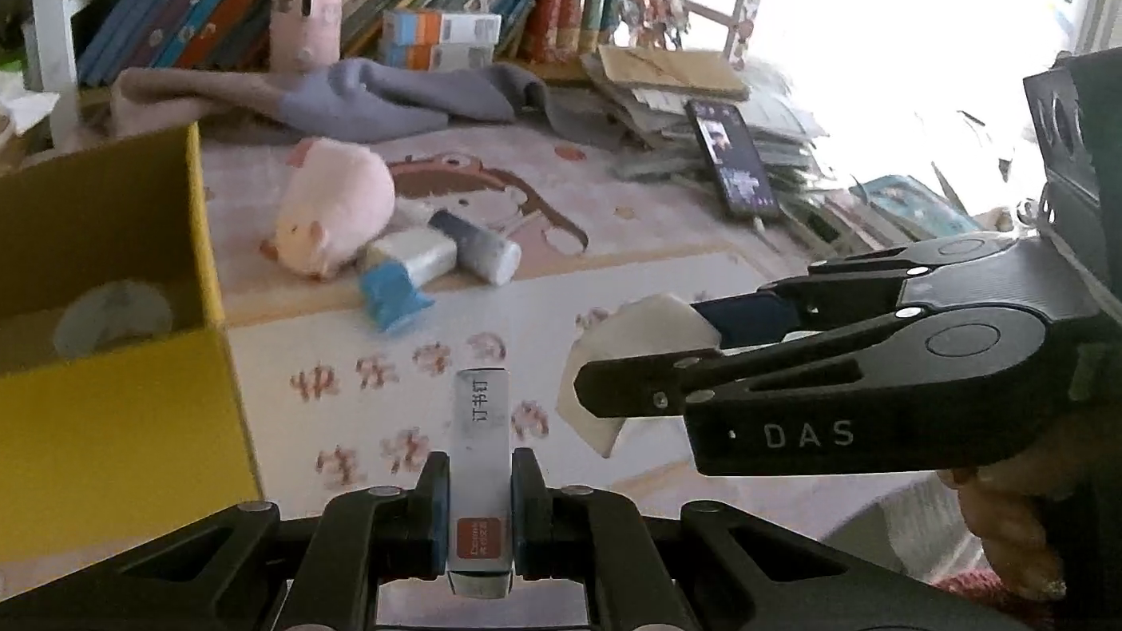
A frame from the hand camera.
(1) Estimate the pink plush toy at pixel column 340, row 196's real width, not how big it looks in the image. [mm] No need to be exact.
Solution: 80
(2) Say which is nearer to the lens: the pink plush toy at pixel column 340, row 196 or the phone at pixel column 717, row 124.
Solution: pink plush toy
